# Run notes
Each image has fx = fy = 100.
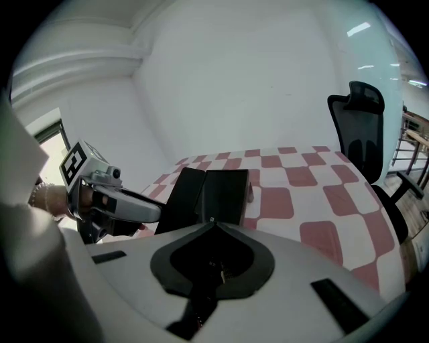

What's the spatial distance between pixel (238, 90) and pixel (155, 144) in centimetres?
about 129.1 cm
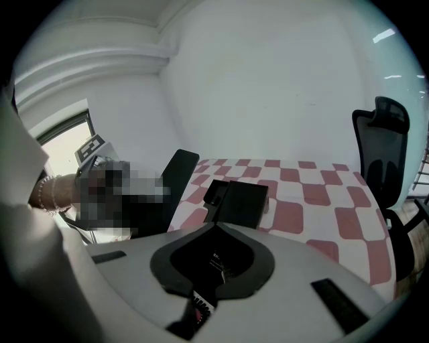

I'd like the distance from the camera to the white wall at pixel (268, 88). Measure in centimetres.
about 64.1 cm
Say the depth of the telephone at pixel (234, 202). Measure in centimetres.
about 16.0 cm
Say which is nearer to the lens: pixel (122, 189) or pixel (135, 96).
pixel (122, 189)
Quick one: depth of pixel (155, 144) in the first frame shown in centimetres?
about 134.9 cm
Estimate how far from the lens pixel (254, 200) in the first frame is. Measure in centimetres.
about 21.1 cm
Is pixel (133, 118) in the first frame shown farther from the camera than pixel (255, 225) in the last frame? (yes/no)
yes
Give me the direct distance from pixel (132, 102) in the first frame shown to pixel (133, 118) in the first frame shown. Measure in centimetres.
about 25.5 cm
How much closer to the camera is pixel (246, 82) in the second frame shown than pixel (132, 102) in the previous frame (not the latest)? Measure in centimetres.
27.6 cm
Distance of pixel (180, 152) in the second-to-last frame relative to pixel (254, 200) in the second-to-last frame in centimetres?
about 132.2 cm
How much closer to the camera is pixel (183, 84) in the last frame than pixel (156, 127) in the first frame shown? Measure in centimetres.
25.9 cm
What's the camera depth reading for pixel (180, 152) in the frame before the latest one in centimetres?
about 135.2 cm
